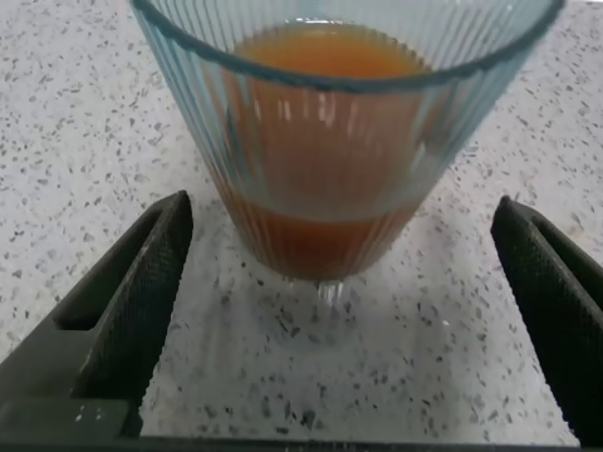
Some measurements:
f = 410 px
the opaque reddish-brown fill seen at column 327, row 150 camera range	7.2 cm.
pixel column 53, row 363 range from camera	6.8 cm.
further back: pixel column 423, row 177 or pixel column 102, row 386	Pixel column 423, row 177.
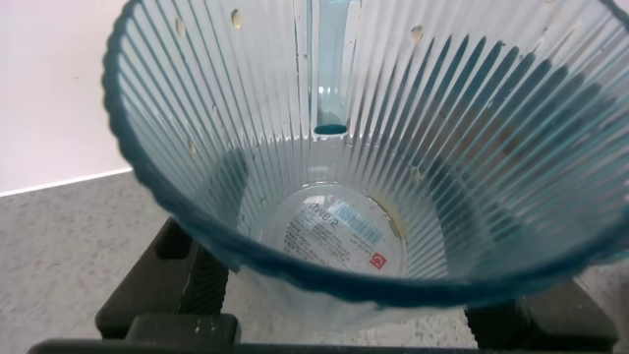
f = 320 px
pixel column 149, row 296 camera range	7.0 cm.
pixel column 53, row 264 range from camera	29.7 cm.
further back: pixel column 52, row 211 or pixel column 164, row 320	Pixel column 52, row 211.
